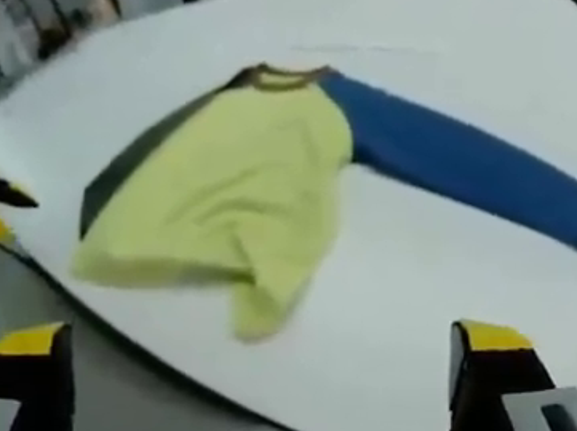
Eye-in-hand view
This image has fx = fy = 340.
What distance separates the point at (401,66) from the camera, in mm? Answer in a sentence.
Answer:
The range from the camera to the point at (401,66) is 482 mm.
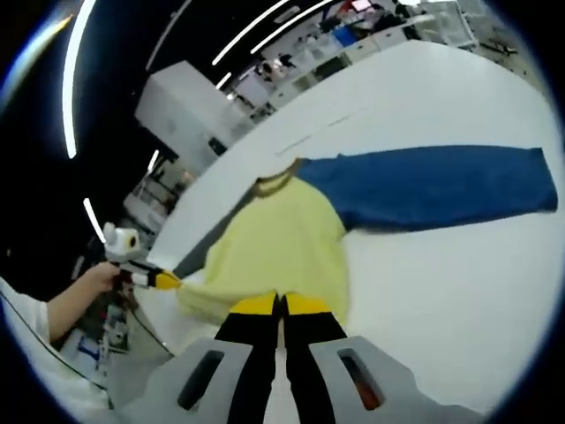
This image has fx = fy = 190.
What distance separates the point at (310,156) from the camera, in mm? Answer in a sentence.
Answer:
The range from the camera to the point at (310,156) is 379 mm.
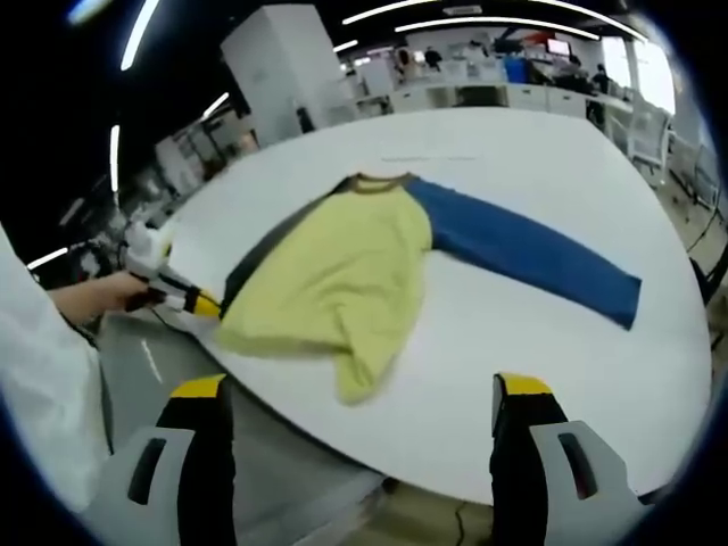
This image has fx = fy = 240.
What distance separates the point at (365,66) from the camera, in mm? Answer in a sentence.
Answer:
The range from the camera to the point at (365,66) is 1796 mm.
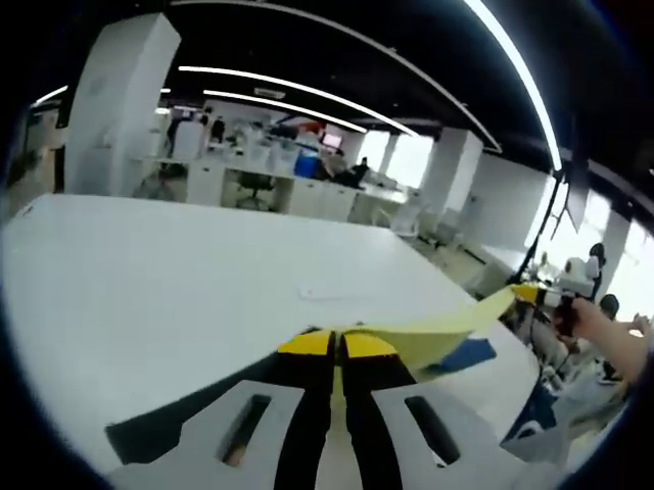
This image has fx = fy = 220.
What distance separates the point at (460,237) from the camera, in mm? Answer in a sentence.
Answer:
The range from the camera to the point at (460,237) is 3256 mm.
